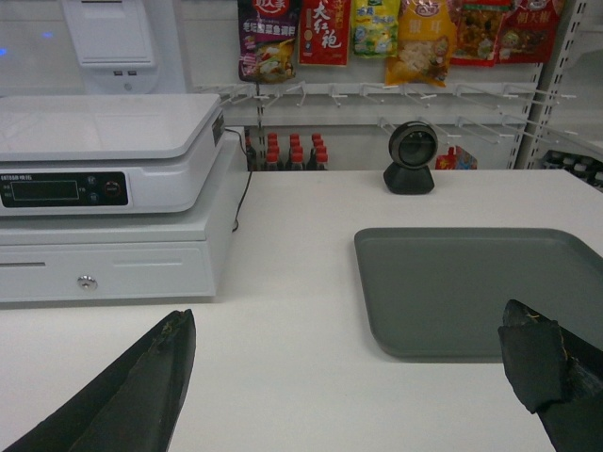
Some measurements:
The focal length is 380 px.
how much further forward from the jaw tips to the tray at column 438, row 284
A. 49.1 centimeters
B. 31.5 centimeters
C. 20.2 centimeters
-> B. 31.5 centimeters
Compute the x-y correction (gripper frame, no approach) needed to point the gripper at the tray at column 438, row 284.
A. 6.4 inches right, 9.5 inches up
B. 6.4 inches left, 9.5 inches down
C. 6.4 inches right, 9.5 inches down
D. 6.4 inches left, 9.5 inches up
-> C. 6.4 inches right, 9.5 inches down
